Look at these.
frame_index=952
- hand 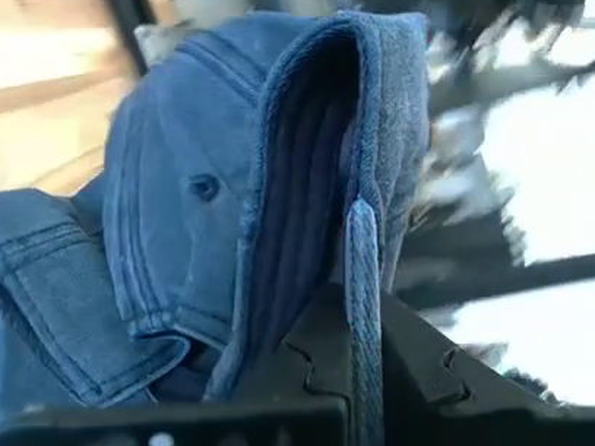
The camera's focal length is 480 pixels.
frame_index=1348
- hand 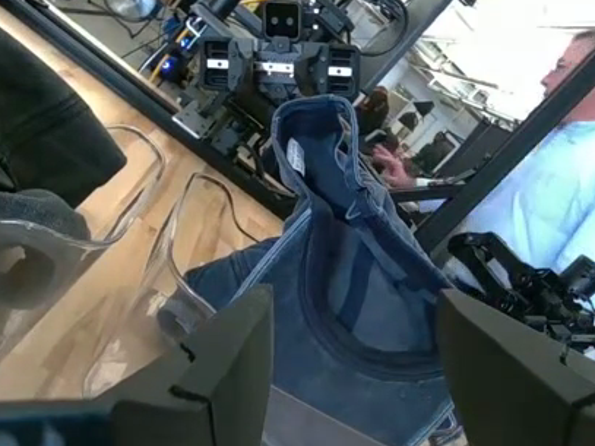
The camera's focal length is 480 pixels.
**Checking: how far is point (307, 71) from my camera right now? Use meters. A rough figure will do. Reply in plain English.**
Somewhere near 0.55 m.

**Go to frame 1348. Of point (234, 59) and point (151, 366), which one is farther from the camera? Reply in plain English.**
I'd go with point (234, 59).

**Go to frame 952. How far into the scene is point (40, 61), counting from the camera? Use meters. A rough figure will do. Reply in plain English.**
About 0.47 m.

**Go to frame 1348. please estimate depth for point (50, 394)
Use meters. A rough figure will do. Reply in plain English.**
About 0.26 m from the camera.

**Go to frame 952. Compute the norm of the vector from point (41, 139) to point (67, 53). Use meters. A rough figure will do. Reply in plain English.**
They're about 0.12 m apart.

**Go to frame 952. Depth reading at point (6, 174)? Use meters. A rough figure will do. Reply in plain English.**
Point (6, 174) sits about 0.40 m away.

